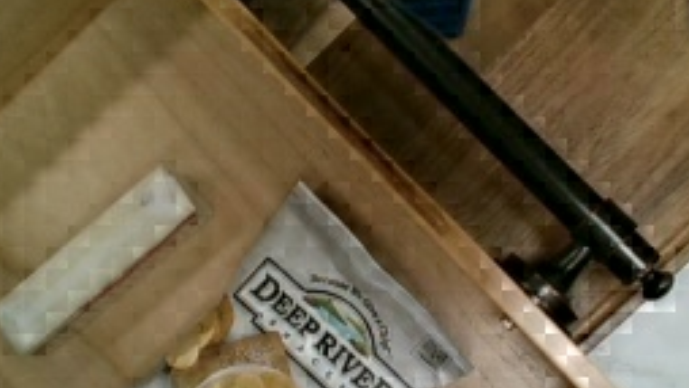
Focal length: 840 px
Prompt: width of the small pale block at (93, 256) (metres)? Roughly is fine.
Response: My estimate is 0.03 metres.

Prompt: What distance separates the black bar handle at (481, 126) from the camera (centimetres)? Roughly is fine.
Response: I'd estimate 39 centimetres.

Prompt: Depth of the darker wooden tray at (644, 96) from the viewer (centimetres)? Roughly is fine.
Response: I'd say 46 centimetres.

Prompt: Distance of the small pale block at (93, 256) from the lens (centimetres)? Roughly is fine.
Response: Around 42 centimetres.

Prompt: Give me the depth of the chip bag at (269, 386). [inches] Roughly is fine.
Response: Estimated at 16 inches.

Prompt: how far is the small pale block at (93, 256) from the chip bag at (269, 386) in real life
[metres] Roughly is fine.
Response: That's roughly 0.11 metres.

